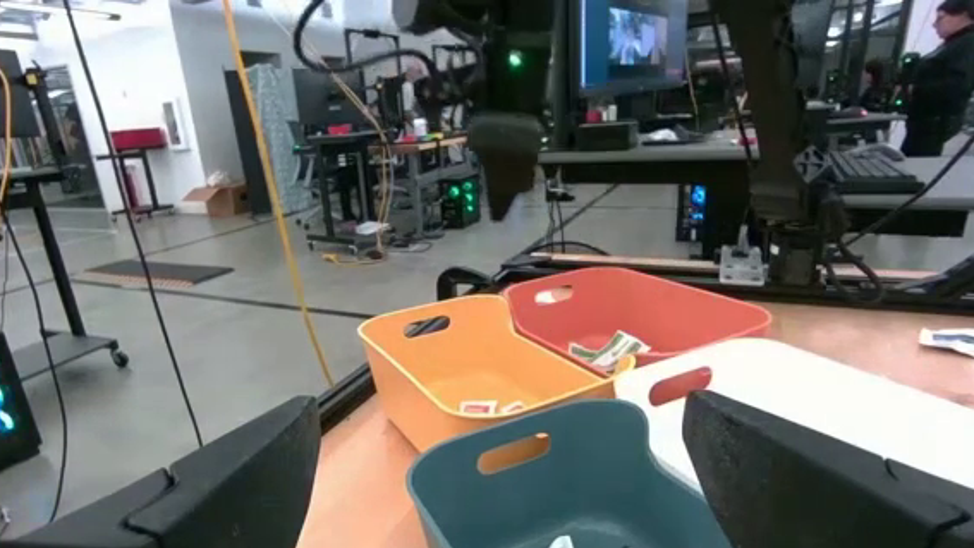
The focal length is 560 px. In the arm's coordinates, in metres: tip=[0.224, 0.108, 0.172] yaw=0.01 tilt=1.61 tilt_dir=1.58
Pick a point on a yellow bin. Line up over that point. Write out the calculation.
Yellow bin: at (469, 361)
Going straight down, the gripper lands: below the picture
Offset right in the picture ≈ -0.003 m
Offset up in the picture ≈ 0.405 m
Picture right, in the arm's axes = (cos(yaw), sin(yaw)) = (cos(0.01), sin(0.01)) = (1.000, 0.010)
Picture up, in the arm's axes = (-sin(yaw), cos(yaw)) = (-0.010, 1.000)
Move = offset right × picture right + offset up × picture up = -0.003 × (1.000, 0.010) + 0.405 × (-0.010, 1.000) = (-0.007, 0.405) m
Target = tip + move = (0.224, 0.108) + (-0.007, 0.405) = (0.217, 0.513) m
Distance to move = √((-0.007)² + 0.405²) = 0.405 m
Lined up to begin with (within 0.02 m)? 0.405 ≥ 0.02, so no
